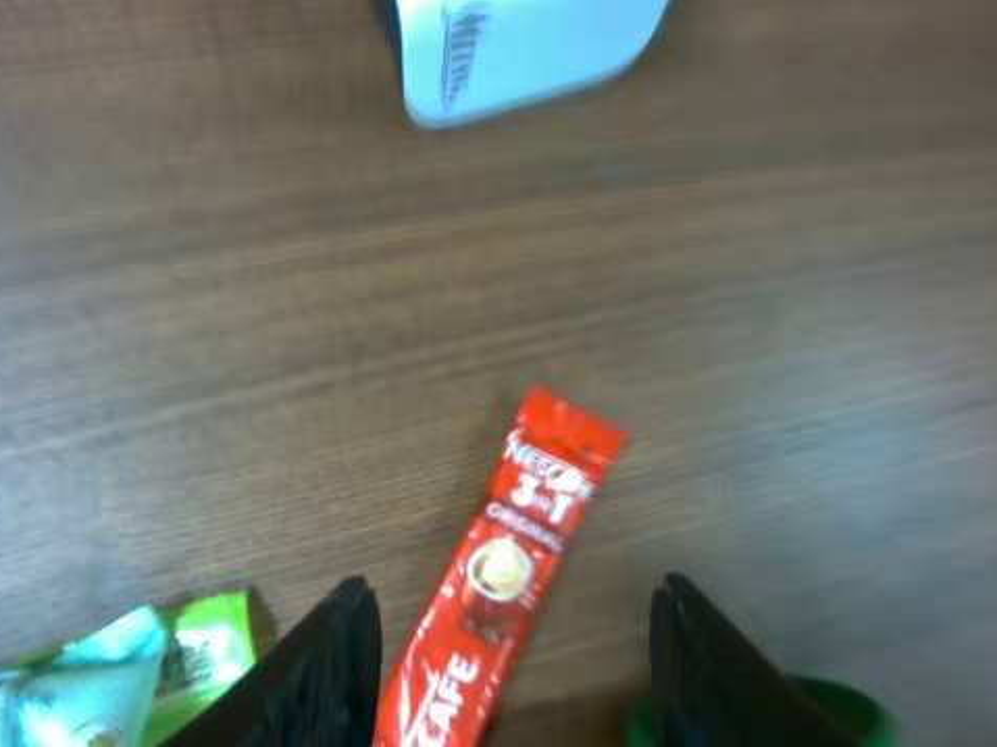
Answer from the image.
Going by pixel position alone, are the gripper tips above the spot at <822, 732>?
yes

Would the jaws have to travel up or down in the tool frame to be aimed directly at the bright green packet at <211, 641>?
down

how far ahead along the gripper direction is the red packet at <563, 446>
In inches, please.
4 inches

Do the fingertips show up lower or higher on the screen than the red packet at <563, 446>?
lower

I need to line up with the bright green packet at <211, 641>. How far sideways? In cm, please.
left by 8 centimeters

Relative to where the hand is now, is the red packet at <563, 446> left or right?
right

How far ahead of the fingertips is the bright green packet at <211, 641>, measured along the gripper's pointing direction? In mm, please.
58 millimeters

